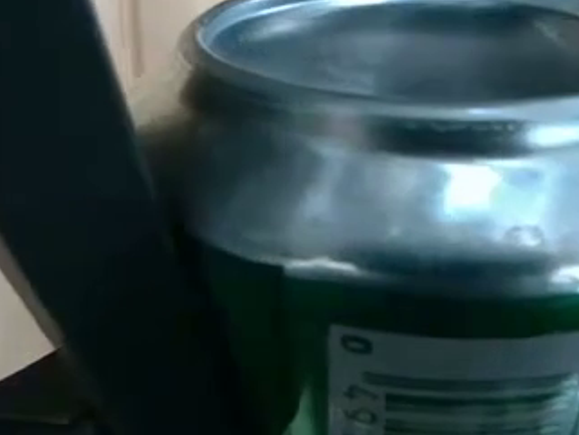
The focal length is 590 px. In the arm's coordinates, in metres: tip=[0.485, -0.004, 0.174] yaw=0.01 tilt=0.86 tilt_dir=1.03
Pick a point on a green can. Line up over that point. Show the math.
Green can: pixel (482, 237)
Spot straight below the gripper: (410, 294)
Offset right in the image ≈ -0.030 m, ignoring height (the point only appears right of the landing spot because of the viewpoint)
Offset up in the image ≈ -0.006 m, ignoring height (the point only appears above the landing spot because of the viewpoint)
Image right, in the arm's axes = (cos(yaw), sin(yaw)) = (cos(0.01), sin(0.01)) = (1.000, 0.010)
Image up, in the arm's axes = (-sin(yaw), cos(yaw)) = (-0.010, 1.000)
Move = offset right * image right + offset up * image up = -0.030 * (1.000, 0.010) + (-0.006) * (-0.010, 1.000) = (-0.030, -0.006) m
Goal = tip + move = (0.485, -0.004) + (-0.030, -0.006) = (0.455, -0.010) m
Length of the move = sqrt((-0.030)^2 + (-0.006)^2) = 0.031 m
Lined up before the move (within 0.02 m)? 0.031 >= 0.02, so no
